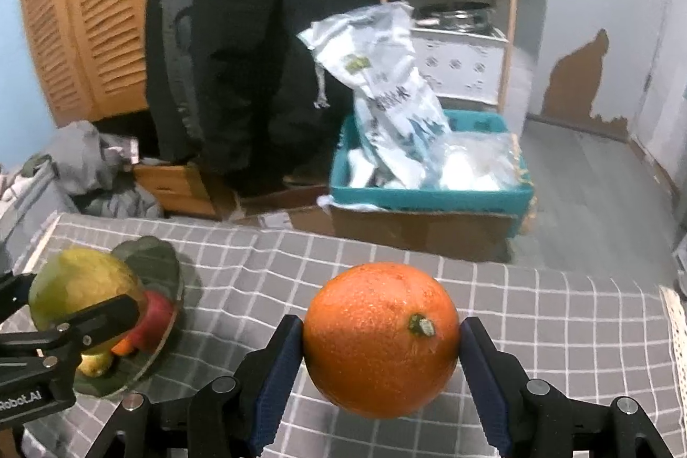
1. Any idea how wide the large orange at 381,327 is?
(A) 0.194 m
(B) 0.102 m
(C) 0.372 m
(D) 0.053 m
D
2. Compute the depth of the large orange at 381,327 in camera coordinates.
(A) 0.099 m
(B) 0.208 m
A
